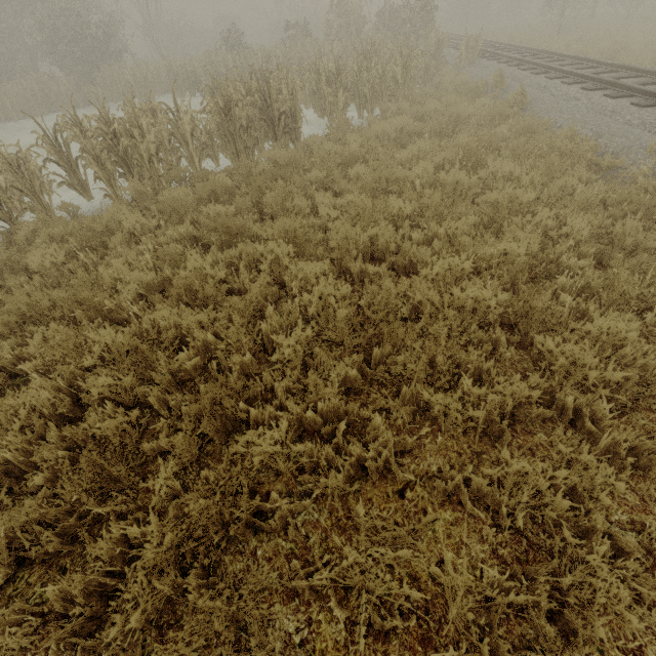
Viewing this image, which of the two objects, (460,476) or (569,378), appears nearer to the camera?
(460,476)

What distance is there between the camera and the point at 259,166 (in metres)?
7.43

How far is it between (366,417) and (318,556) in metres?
1.22

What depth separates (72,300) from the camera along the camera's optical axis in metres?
4.30

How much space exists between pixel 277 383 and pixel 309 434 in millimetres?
598

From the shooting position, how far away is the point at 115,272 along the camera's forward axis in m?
5.00

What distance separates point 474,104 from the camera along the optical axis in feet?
32.3

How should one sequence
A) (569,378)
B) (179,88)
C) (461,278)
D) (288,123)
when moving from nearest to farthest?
(569,378)
(461,278)
(288,123)
(179,88)

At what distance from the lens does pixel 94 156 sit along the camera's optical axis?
679 cm

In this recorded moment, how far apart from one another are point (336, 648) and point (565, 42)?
2481cm

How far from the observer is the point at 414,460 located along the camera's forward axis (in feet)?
9.51

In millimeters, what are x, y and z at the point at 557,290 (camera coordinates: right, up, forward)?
(2843, 464, 4070)

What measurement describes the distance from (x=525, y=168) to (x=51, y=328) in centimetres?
795

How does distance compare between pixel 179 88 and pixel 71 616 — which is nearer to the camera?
pixel 71 616

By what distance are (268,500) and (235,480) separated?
1.16ft

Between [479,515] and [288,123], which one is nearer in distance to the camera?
[479,515]

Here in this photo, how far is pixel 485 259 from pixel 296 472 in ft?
11.6

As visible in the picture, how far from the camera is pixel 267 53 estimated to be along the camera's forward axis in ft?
59.0

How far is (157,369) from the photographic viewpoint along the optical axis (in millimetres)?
3557

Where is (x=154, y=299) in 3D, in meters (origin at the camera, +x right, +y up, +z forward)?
(-2.57, 0.42, 4.86)

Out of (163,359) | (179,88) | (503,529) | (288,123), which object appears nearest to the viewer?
(503,529)

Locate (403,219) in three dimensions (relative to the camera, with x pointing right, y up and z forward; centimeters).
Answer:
(128, 184, 559)

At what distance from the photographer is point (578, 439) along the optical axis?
290 centimetres
